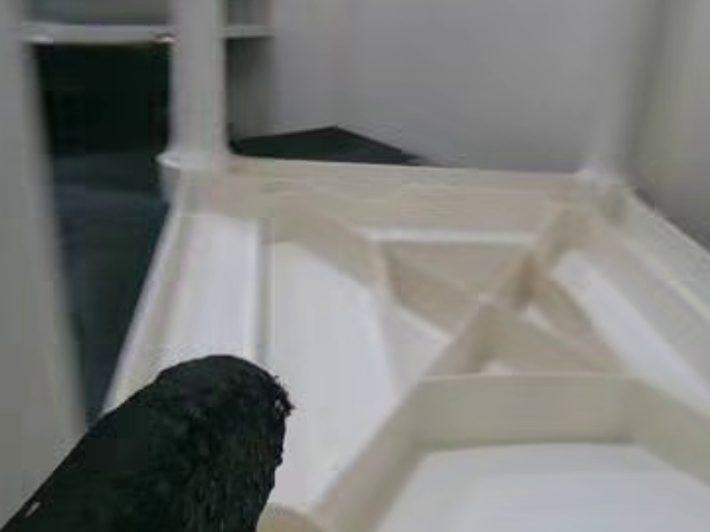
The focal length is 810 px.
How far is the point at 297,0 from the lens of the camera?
937 mm

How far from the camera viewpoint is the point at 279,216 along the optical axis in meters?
0.545

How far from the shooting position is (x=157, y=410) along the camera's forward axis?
83 mm

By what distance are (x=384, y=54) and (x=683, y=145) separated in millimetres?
367

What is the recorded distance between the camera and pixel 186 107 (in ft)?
1.857

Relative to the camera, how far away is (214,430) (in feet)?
0.277

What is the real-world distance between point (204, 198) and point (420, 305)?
0.185 m

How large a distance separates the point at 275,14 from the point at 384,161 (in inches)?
10.31

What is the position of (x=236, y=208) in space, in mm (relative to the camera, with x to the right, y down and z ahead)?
(-76, -37, 548)

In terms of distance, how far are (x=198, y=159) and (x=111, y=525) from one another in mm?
518

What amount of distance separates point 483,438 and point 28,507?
266mm

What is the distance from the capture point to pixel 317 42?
0.928 meters

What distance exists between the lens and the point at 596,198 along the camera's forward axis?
0.583 m

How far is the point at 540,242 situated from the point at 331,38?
474 mm

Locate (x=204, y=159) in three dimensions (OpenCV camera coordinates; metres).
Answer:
(-0.100, -0.072, 0.568)

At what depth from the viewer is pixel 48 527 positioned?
0.066 m

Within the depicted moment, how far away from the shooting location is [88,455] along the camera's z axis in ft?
0.250

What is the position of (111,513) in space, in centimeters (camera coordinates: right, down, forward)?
(-1.9, 2.0, 6.6)
